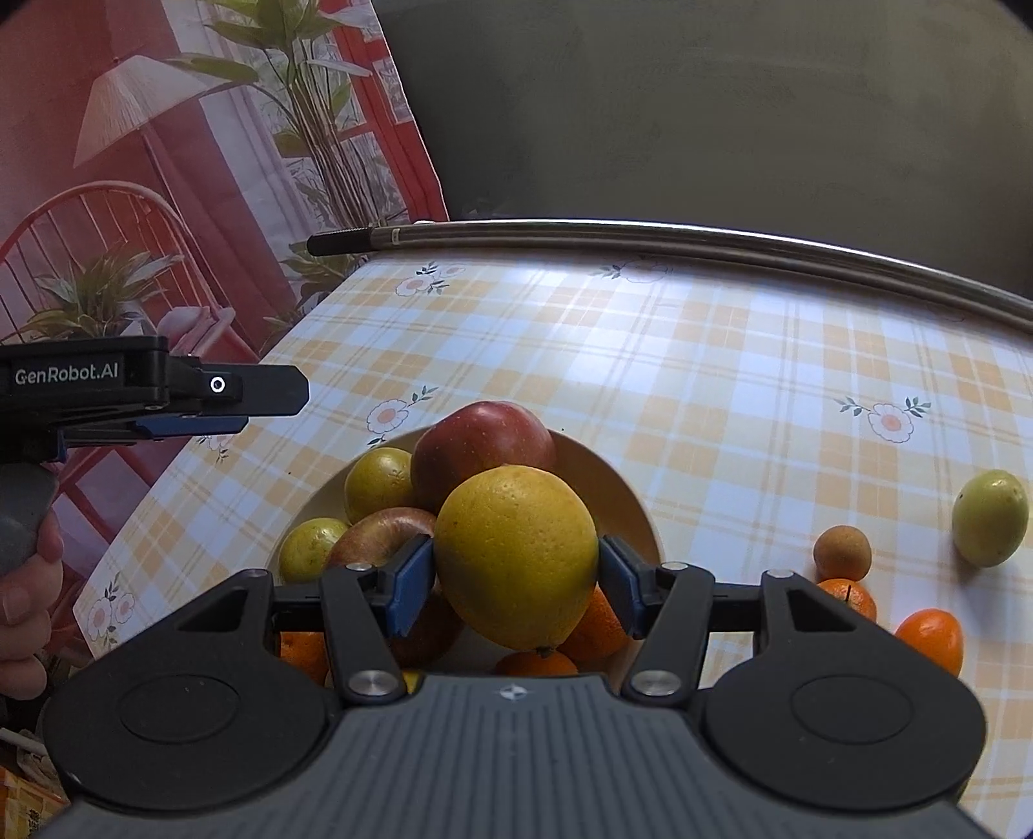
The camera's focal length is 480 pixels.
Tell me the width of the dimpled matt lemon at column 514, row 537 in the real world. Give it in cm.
Approximately 4.4 cm

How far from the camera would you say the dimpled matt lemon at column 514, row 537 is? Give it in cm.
Approximately 11.9 cm

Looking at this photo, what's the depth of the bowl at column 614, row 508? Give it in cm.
Approximately 21.0 cm

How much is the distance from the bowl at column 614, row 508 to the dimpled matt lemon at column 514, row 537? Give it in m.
Approximately 0.101 m

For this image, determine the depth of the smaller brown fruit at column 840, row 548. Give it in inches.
Approximately 6.5 in

